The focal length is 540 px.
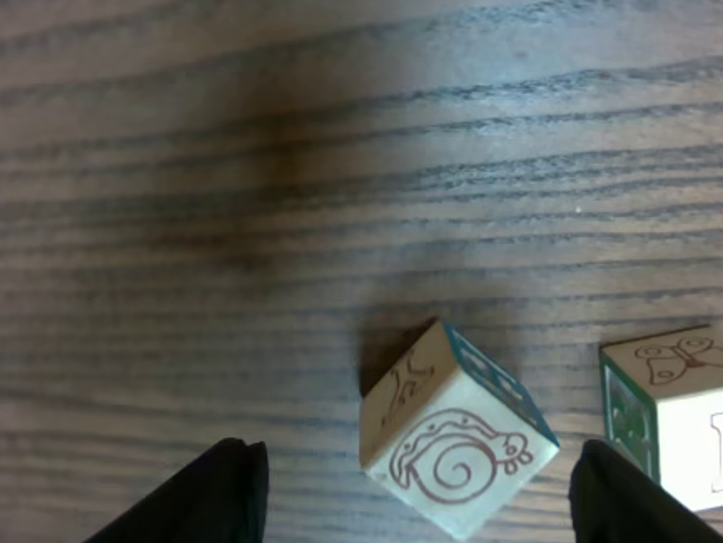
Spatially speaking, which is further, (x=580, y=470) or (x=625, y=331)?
(x=625, y=331)

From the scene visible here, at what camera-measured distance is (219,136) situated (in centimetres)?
12.4

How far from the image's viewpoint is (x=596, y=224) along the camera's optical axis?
0.13m

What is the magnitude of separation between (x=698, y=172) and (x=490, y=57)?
57 millimetres

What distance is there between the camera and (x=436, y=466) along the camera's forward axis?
0.11 m

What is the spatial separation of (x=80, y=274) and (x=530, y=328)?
0.11 metres

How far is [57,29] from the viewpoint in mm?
119

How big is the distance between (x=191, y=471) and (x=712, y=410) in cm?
10.0

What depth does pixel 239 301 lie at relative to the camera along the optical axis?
13.4cm

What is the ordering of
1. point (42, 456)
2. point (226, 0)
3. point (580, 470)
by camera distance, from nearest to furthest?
point (580, 470) < point (226, 0) < point (42, 456)

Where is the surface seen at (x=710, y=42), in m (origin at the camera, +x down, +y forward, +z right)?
(-0.051, 0.116, 0.078)

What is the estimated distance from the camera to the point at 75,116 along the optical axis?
0.12 meters

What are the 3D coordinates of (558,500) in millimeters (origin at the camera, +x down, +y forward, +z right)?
(65, 148, 56)

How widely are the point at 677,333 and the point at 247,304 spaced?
0.355 ft

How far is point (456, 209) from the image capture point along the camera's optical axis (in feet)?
0.42

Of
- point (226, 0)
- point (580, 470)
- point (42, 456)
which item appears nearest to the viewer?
point (580, 470)

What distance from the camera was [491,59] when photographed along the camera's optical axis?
0.388 ft

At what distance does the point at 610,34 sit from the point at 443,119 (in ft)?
0.14

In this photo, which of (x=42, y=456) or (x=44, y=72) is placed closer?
(x=44, y=72)

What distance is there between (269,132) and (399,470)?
0.08m

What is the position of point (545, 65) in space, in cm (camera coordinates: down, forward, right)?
(-4.6, 11.8, 4.1)

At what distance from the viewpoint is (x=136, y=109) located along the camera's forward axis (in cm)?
12.3
